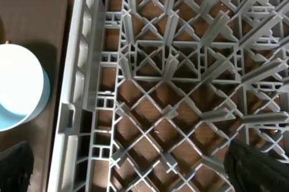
Tell me whether the blue bowl at pixel (1,90) sits left of the fingers.
yes

how much further forward from fingertips to the blue bowl at pixel (1,90)
(in inches)
about 7.9 in

